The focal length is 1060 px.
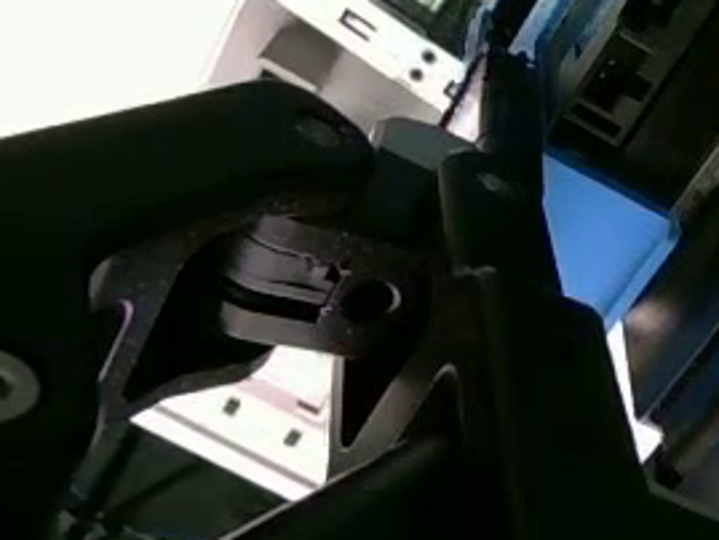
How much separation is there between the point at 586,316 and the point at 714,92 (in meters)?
0.06

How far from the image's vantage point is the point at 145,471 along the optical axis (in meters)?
1.58

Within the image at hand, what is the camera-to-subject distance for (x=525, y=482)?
0.07 metres

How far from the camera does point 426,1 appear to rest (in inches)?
13.00

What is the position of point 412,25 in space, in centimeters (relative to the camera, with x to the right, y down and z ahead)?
(1.7, -7.5, 32.4)

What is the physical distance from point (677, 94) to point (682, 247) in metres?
0.02

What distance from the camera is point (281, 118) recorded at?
0.11m

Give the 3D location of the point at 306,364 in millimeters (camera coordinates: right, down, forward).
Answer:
(-27, 52, 593)

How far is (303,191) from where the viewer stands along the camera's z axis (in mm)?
104

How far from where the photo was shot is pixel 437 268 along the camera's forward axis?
0.344ft

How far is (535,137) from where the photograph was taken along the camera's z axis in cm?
12.8

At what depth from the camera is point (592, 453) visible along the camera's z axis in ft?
0.27

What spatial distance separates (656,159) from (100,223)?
0.09 m

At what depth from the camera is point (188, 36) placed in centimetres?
52.7

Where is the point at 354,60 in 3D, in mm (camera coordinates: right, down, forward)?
(-1, -100, 510)

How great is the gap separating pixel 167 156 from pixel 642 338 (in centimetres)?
7.5

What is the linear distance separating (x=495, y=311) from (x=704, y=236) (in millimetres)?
61
